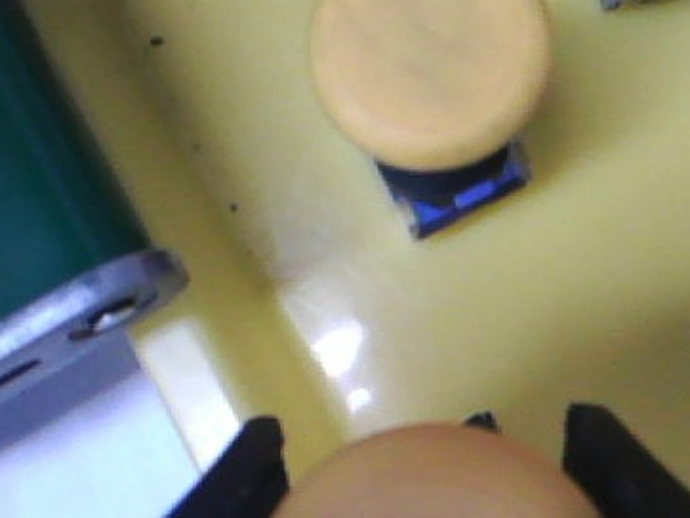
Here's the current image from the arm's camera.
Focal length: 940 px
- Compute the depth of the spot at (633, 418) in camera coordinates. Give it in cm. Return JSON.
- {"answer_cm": 20.8}
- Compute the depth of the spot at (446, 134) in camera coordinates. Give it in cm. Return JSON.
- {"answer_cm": 14.0}
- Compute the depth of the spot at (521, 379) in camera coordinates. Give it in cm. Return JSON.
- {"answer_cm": 21.1}
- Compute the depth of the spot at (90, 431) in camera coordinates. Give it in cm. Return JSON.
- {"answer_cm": 21.9}
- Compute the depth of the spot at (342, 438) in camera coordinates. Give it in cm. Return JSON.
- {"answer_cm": 21.3}
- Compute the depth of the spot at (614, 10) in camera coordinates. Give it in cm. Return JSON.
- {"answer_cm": 21.8}
